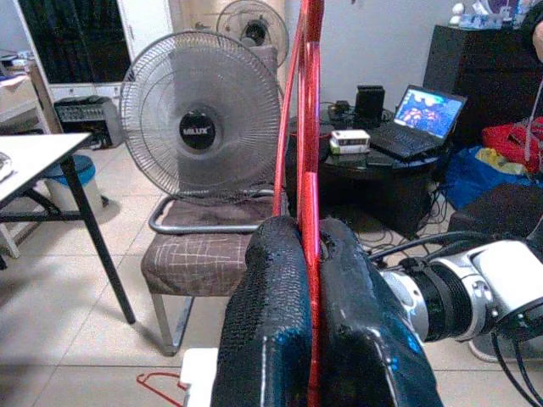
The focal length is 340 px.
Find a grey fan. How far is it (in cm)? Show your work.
Position in the image: (201, 119)
Endpoints: (191, 198), (207, 32)
Size in pixels = sqrt((207 - 191)**2 + (198 - 32)**2) = 167 px
Physical size ~ 45.3 cm
Distance from the camera = focal length * physical size / size in pixels = 340 * 45.3 / 167 = 92.2 cm
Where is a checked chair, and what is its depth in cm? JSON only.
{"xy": [199, 264], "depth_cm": 96.8}
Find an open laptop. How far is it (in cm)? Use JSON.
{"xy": [417, 119], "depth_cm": 161.1}
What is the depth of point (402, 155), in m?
1.426
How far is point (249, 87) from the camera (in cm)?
85.3
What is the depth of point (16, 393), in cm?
103.5
